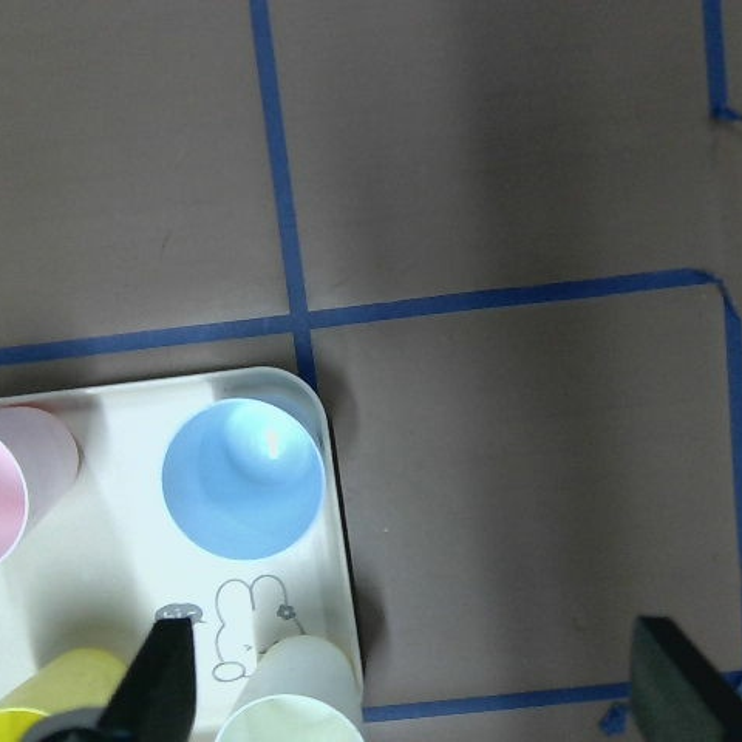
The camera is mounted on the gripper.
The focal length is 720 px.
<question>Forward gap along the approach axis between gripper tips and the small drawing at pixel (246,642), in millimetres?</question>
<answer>252 millimeters from the fingertips.</answer>
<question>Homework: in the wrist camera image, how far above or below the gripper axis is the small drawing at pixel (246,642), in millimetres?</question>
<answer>Just 131 millimeters down.</answer>
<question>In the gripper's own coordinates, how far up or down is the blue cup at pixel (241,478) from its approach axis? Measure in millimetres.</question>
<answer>The gripper should go 29 millimeters down.</answer>
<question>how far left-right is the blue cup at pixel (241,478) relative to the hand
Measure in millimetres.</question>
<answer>Estimate: 83 millimeters to the left.</answer>
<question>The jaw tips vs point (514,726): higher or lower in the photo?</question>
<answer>In the photo, the jaw tips appear higher than point (514,726).</answer>
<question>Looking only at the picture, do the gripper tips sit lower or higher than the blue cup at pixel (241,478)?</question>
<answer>The gripper tips are lower in the picture.</answer>
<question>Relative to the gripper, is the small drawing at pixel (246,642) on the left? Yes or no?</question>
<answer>yes</answer>
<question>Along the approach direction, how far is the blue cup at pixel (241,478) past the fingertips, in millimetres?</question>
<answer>243 millimeters ahead.</answer>
